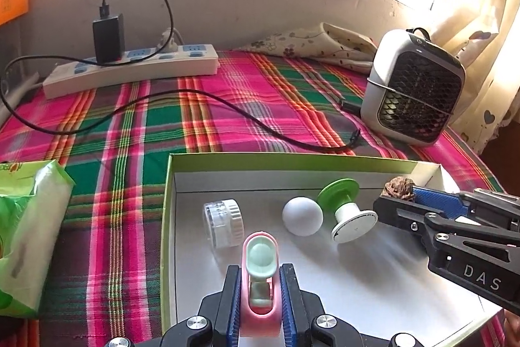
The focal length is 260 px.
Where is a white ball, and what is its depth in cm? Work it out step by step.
Position in the image: (302, 216)
Edge pixels: (282, 216), (323, 216)
Apparent size = 323 − 282 = 41 px
Physical size ≈ 2.6 cm
Distance = focal length × physical size / apparent size = 260 × 2.6 / 41 = 16.5 cm
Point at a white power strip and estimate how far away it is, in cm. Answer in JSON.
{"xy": [134, 69], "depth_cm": 27.0}
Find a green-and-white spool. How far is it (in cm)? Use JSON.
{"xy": [347, 207], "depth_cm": 15.5}
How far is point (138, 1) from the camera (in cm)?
30.8
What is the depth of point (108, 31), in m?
0.231
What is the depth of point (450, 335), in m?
0.132
